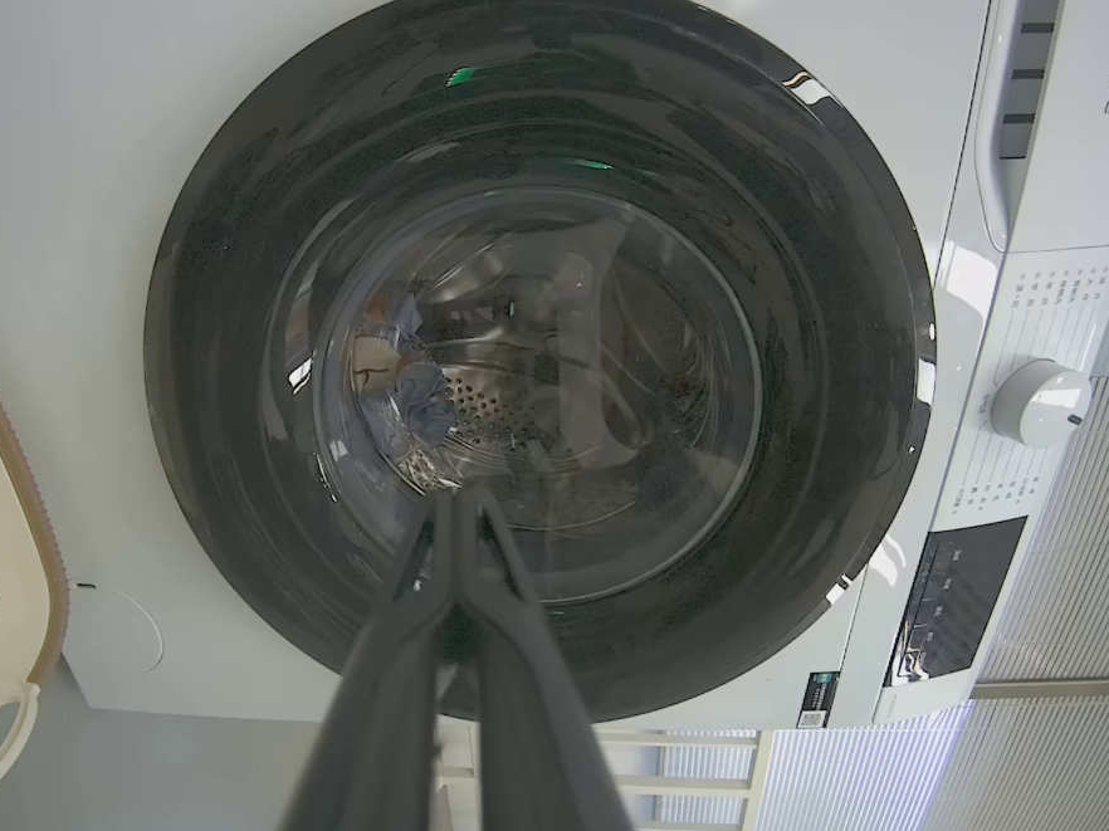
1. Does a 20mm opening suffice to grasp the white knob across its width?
No.
